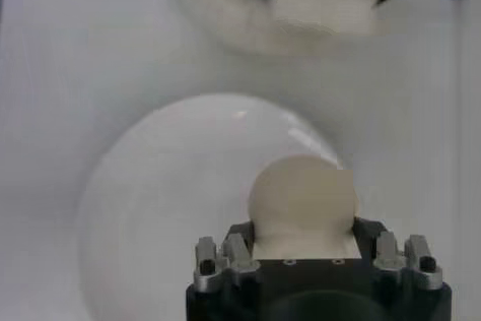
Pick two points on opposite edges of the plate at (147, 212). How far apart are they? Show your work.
True size ≈ 28.3 cm
Opposite edges: (88, 305), (270, 104)
Size in the image = √((270 − 88)² + (305 − 104)²) = 271 px
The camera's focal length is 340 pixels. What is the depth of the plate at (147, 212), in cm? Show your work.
Distance from the camera = focal length × true size ÷ size in the image = 340 × 28.3 ÷ 271 = 35.5 cm
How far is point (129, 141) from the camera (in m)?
0.346
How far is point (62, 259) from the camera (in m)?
0.341
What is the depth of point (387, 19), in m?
0.486
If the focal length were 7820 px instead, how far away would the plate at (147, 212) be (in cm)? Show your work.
Distance from the camera = focal length × true size ÷ size in the image = 7820 × 28.3 ÷ 271 = 816.6 cm
